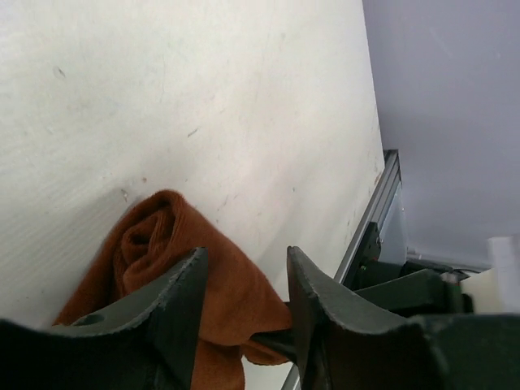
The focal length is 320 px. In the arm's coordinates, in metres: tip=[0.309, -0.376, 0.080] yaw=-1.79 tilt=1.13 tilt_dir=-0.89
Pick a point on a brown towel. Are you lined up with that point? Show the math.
Brown towel: at (163, 227)
Spot straight below the gripper: (195, 240)
Error right in the image: about -0.013 m
Error up in the image: about 0.007 m
Image right, in the arm's axes = (cos(yaw), sin(yaw)) = (cos(-1.79), sin(-1.79)) = (-0.217, -0.976)
Image up, in the arm's axes = (-sin(yaw), cos(yaw)) = (0.976, -0.217)
Move = error right * image right + error up * image up = -0.013 * (-0.217, -0.976) + 0.007 * (0.976, -0.217) = (0.010, 0.011) m
Target = tip + move = (0.309, -0.376) + (0.010, 0.011) = (0.319, -0.365) m
Distance to move = sqrt(0.010^2 + 0.011^2) = 0.015 m
Lined up (within 0.02 m)? 0.015 < 0.02, so yes
